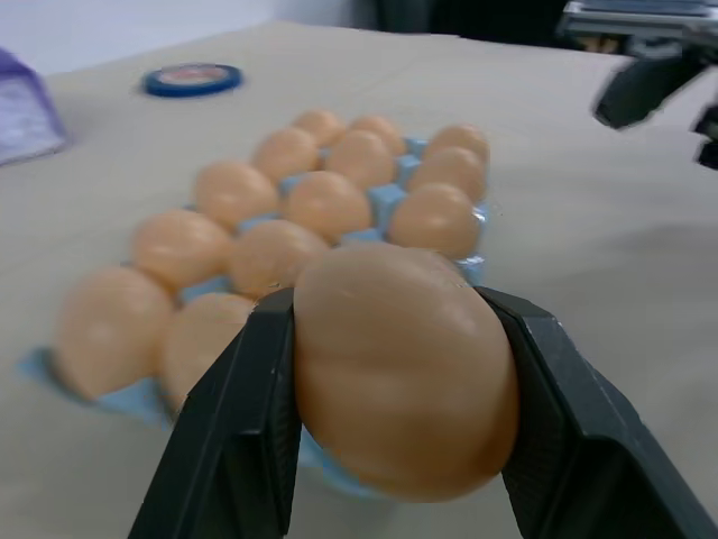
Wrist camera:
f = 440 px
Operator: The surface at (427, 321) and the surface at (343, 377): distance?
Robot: Around 1.6 cm
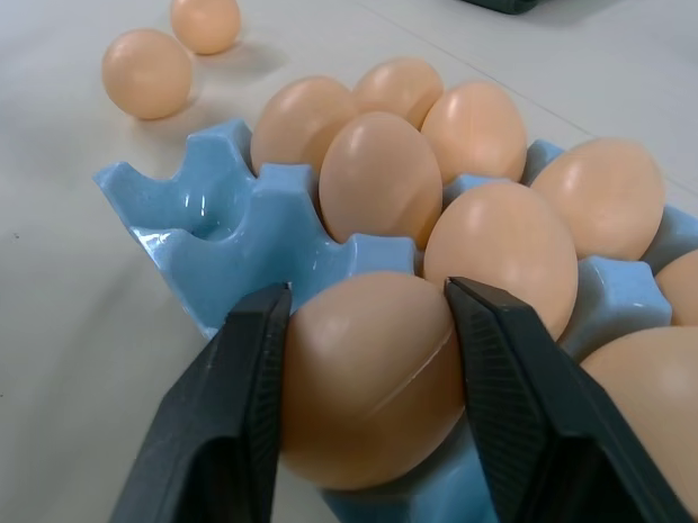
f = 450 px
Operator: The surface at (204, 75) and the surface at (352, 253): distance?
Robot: Around 21.5 cm
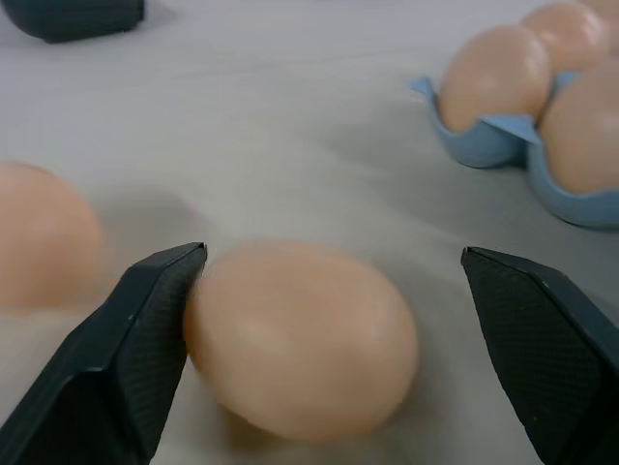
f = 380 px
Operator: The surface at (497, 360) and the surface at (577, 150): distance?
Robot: Around 7.9 cm
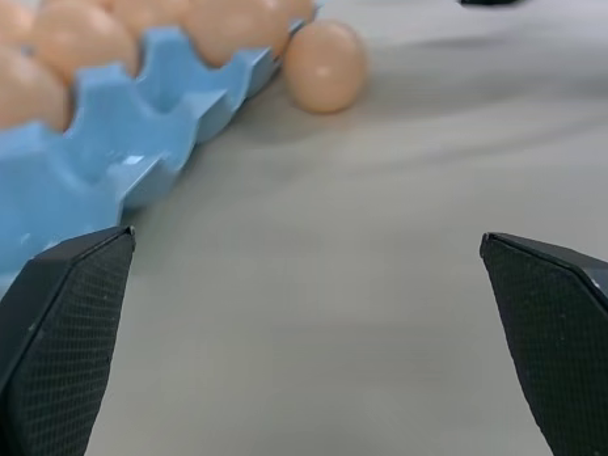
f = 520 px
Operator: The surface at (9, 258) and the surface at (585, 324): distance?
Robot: Around 15.9 cm
